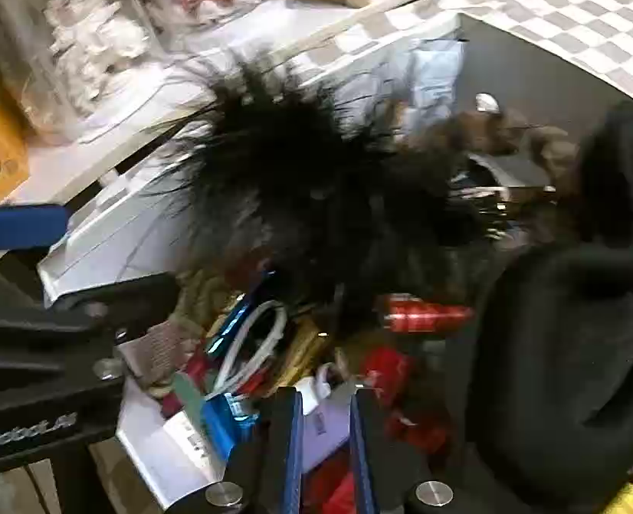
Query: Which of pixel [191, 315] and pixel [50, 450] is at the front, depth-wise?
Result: pixel [50, 450]
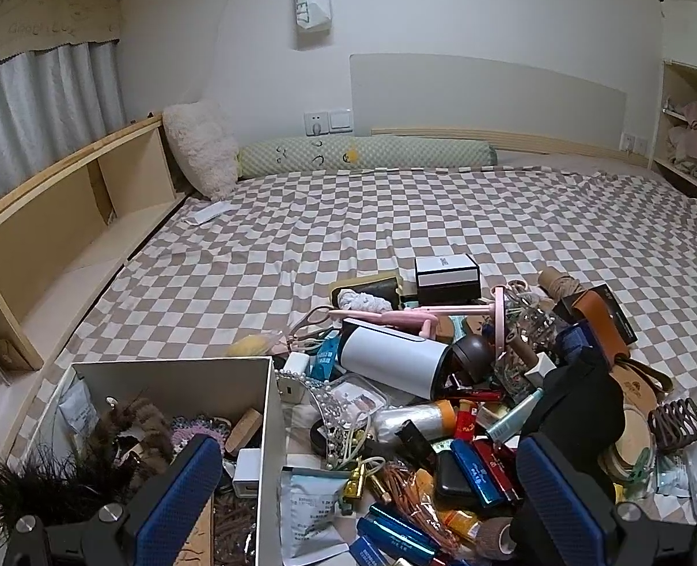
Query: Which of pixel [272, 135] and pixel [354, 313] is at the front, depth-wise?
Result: pixel [354, 313]
